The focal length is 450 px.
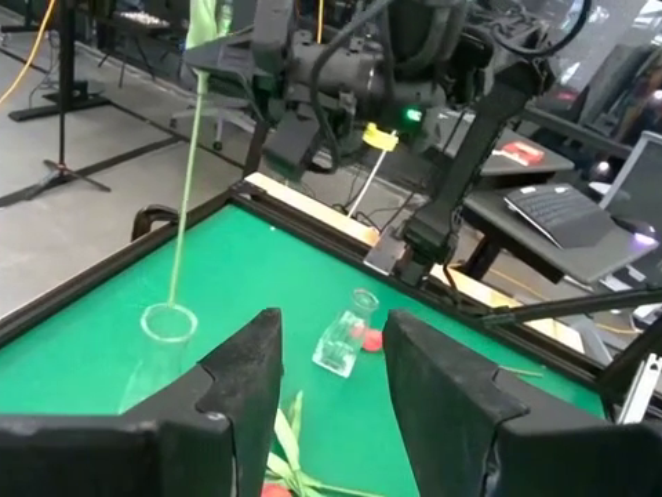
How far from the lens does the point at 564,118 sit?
337.9cm

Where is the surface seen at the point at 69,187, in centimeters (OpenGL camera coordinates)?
(-129.3, 30.4, -209.7)

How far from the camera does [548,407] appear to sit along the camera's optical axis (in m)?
0.065

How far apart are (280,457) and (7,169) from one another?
2.272 metres

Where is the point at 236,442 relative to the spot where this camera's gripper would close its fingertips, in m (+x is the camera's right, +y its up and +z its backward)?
(-0.013, -0.006, 0.050)

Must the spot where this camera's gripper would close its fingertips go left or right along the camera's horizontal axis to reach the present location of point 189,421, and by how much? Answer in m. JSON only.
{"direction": "left", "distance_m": 0.018}

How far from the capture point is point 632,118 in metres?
3.216

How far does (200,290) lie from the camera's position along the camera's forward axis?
2.029ft

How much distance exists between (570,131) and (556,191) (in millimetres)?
2360

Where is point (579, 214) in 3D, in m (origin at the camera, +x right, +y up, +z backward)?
(0.660, 0.090, -1.249)

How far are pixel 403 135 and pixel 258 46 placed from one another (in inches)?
5.67

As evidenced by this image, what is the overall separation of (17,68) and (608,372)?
3730 millimetres

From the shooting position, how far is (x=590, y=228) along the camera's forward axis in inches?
48.10

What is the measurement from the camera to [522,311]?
29.57 inches

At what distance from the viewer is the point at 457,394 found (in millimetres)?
70

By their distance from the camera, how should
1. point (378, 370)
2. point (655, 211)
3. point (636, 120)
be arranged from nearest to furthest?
1. point (378, 370)
2. point (655, 211)
3. point (636, 120)

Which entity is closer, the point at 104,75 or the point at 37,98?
the point at 37,98

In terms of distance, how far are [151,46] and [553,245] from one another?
3.524 meters

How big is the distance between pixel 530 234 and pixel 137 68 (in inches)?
140.67

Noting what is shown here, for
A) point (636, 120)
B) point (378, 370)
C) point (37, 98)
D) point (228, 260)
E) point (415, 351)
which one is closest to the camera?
point (415, 351)

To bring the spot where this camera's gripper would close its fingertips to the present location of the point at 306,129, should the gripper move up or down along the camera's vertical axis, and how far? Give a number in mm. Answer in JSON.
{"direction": "up", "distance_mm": 112}

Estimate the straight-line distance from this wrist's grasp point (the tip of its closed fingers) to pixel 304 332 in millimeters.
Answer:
527

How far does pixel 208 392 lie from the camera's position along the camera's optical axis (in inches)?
2.48

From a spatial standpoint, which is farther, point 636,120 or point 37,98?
point 636,120

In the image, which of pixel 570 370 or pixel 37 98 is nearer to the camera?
pixel 570 370

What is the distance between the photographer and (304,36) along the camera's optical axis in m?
0.344

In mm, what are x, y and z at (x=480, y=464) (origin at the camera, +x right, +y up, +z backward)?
(21, -31, -64)
